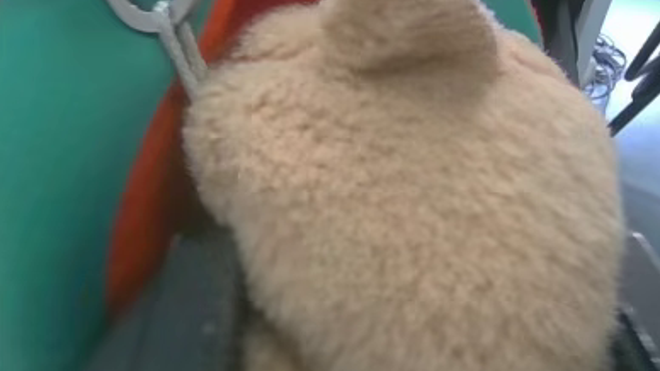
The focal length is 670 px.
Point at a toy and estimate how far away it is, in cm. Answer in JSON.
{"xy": [426, 268], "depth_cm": 6.7}
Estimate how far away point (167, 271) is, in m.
0.077
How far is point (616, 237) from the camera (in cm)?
7.3
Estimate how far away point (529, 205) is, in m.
0.069
